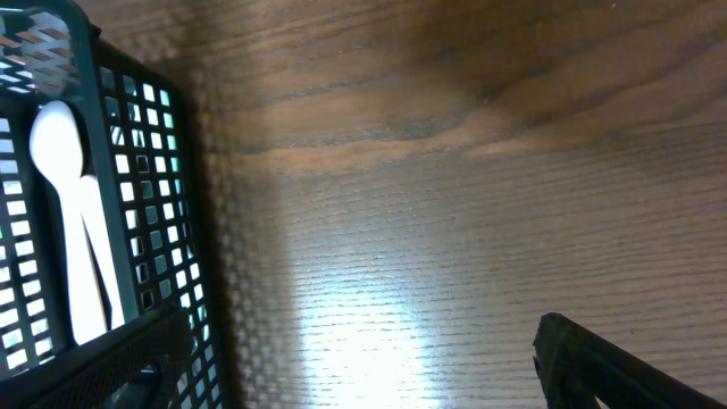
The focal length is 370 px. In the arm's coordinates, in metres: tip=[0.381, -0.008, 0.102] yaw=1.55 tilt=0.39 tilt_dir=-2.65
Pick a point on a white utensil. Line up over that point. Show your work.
White utensil: at (69, 227)
Spot straight below the gripper: (402, 247)
Gap right in the picture: about -0.209 m
Gap up in the picture: about 0.007 m
Picture right, in the arm's axes = (cos(yaw), sin(yaw)) = (cos(1.55), sin(1.55)) = (0.021, 1.000)
Picture up, in the arm's axes = (-sin(yaw), cos(yaw)) = (-1.000, 0.021)
Move = gap right * picture right + gap up * picture up = -0.209 * (0.021, 1.000) + 0.007 * (-1.000, 0.021) = (-0.011, -0.209) m
New position = tip + move = (0.381, -0.008) + (-0.011, -0.209) = (0.370, -0.217) m
Distance to move = sqrt((-0.011)^2 + (-0.209)^2) = 0.209 m
Lined up before moving (within 0.02 m)? 0.209 >= 0.02, so no
